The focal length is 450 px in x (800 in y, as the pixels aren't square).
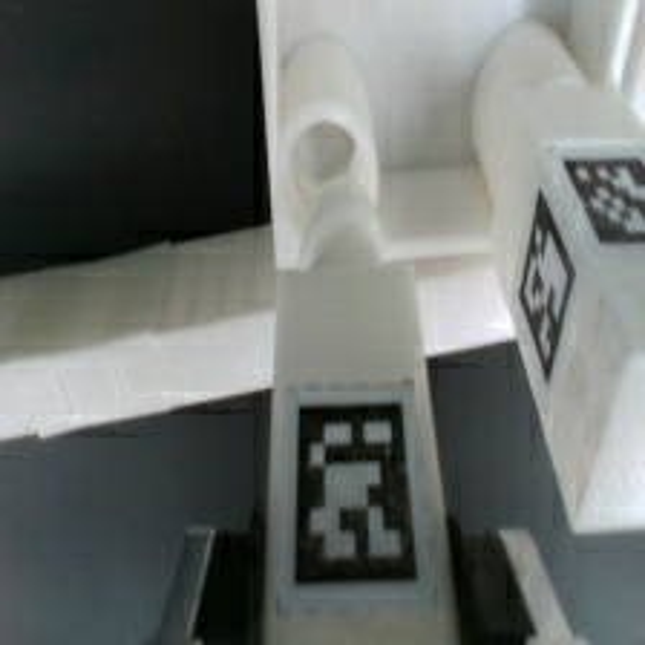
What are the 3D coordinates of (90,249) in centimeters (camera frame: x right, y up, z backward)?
(-9.3, 1.5, -17.9)

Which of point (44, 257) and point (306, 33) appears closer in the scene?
point (306, 33)

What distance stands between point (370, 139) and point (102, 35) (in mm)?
90

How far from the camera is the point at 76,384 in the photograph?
0.164m

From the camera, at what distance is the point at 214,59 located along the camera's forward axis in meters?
0.153

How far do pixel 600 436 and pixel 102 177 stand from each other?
0.163 meters

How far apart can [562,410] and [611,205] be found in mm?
30

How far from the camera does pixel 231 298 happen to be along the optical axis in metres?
0.163

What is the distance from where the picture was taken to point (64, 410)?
169mm

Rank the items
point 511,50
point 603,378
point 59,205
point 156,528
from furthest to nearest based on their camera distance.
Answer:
1. point 156,528
2. point 59,205
3. point 511,50
4. point 603,378

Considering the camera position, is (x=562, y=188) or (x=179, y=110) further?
(x=179, y=110)

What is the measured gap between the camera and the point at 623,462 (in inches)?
3.80

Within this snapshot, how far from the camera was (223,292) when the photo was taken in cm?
16.5

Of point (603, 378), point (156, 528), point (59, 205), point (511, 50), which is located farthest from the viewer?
point (156, 528)

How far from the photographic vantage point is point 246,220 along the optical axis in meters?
0.177

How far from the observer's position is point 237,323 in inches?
6.25

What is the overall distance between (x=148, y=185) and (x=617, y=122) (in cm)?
15.4

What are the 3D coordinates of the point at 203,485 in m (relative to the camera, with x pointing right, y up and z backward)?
(-0.064, -0.049, -0.235)

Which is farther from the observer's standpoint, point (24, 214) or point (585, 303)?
point (24, 214)

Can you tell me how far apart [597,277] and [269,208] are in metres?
0.113

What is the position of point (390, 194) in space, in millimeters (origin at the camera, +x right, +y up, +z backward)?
(23, 25, -164)

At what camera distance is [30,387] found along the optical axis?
16.3 cm

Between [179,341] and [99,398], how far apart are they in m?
0.035
